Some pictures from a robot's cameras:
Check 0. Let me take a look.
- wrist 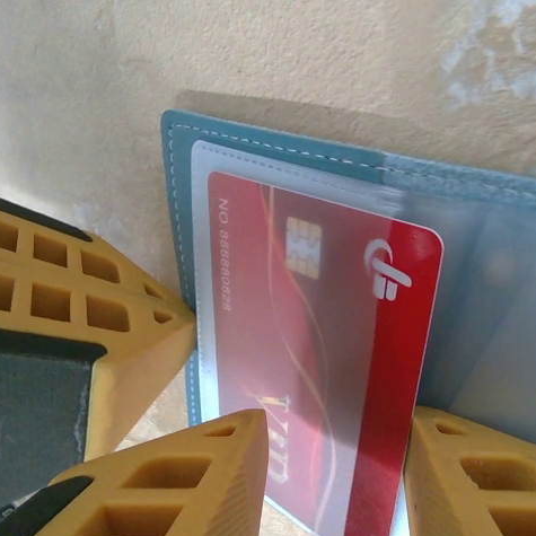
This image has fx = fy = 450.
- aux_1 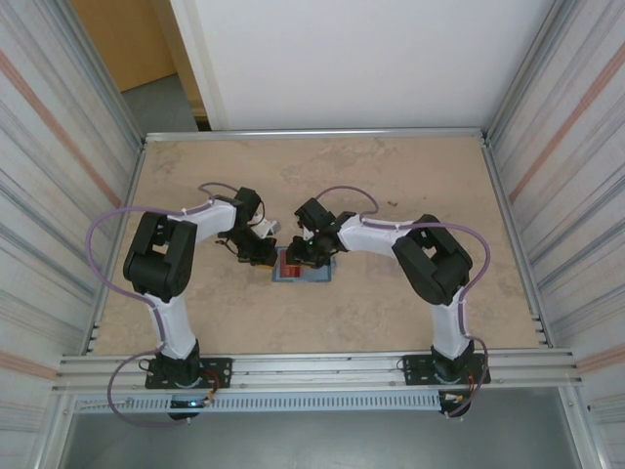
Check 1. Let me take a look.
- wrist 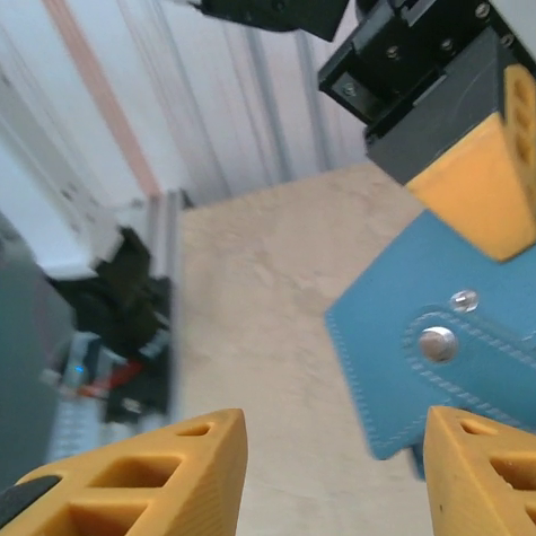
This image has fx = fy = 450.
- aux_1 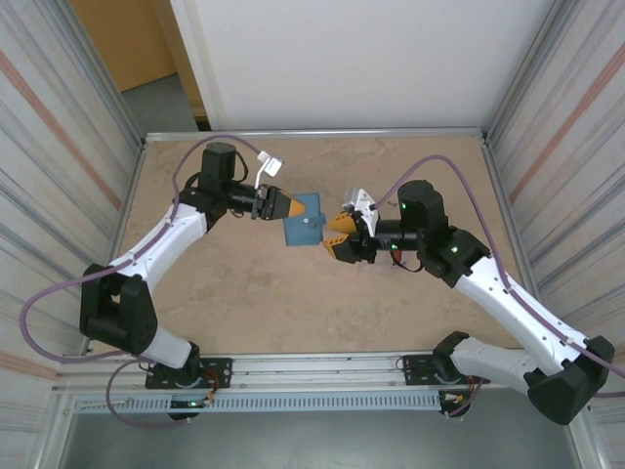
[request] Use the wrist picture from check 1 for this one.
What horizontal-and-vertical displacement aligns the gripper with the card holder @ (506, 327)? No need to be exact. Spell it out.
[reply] right by five centimetres, up by zero centimetres
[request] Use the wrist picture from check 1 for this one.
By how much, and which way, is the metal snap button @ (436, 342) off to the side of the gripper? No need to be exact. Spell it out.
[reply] right by three centimetres
